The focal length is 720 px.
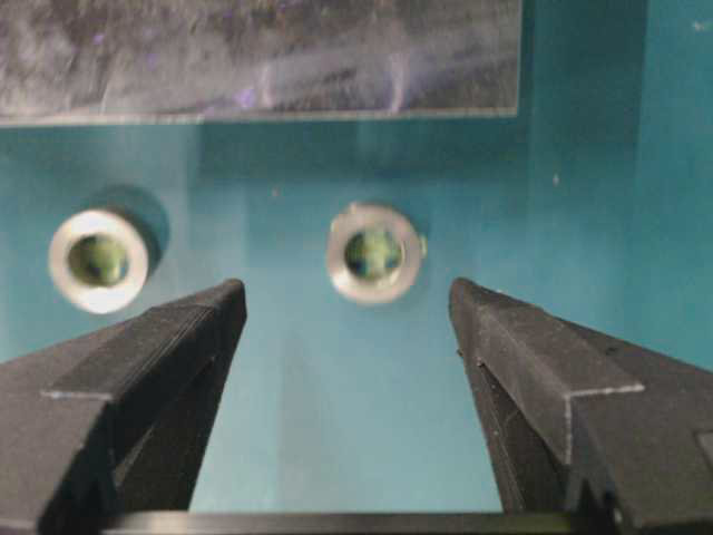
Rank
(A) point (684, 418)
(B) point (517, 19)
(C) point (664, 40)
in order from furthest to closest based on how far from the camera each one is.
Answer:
(C) point (664, 40), (B) point (517, 19), (A) point (684, 418)

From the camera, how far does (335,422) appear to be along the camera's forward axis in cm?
21.0

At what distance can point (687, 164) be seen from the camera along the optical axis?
19.2 centimetres

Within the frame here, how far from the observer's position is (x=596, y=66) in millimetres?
184

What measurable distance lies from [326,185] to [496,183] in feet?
0.146

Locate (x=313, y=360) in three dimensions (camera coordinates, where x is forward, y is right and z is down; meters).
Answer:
(0.204, -0.012, 0.022)

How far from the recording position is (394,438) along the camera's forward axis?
21.2 centimetres

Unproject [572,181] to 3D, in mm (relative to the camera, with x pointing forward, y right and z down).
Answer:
(192, 57, -26)

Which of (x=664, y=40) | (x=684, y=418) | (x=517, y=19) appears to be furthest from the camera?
(x=664, y=40)

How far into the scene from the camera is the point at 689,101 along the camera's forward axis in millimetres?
187

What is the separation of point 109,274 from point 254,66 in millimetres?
72

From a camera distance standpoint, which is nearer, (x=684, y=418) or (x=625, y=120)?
(x=684, y=418)

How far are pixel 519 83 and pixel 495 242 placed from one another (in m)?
0.042

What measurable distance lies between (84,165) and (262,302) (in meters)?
0.058

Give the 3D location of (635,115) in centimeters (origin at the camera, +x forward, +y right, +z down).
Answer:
(18.8, 7.2, -4.3)

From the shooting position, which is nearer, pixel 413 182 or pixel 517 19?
pixel 517 19

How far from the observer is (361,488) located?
0.216 metres

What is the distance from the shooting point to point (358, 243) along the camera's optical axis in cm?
19.5

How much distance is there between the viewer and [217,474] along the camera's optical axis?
0.212m

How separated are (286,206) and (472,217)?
50 mm

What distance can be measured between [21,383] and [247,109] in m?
0.089

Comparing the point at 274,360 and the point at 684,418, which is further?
the point at 274,360

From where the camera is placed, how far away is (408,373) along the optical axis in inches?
8.13
